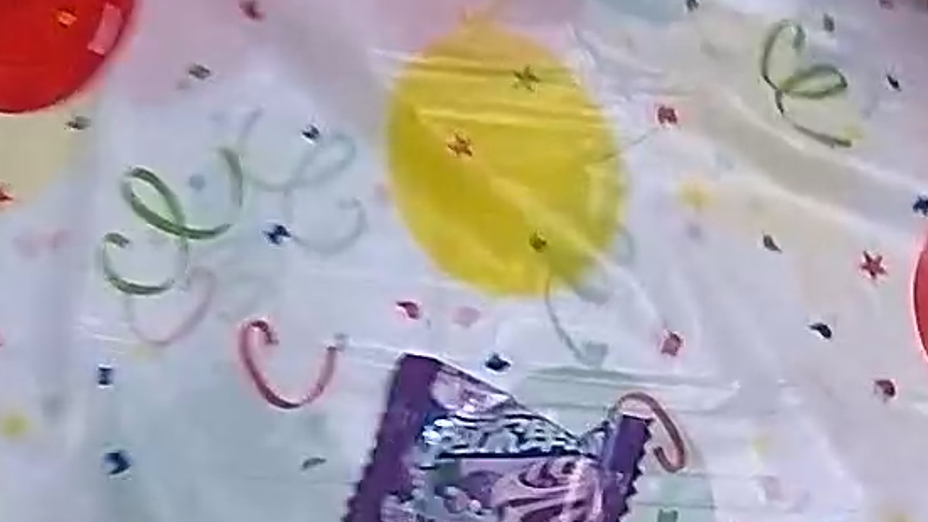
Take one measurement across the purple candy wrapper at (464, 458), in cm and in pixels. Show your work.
Actual size ≈ 4.1 cm
Endpoints: (375, 434), (628, 504)
Size in the image = √((628 − 375)² + (504 − 434)²) = 263 px
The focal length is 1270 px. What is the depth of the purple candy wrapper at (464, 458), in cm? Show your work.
Depth = focal length × actual size ÷ size in the image = 1270 × 4.1 ÷ 263 = 19.8 cm
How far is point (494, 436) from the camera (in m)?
0.19
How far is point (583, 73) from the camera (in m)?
0.22
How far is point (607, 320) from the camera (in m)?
0.20
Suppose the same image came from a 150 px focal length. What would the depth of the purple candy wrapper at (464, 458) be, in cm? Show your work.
Depth = focal length × actual size ÷ size in the image = 150 × 4.1 ÷ 263 = 2.3 cm
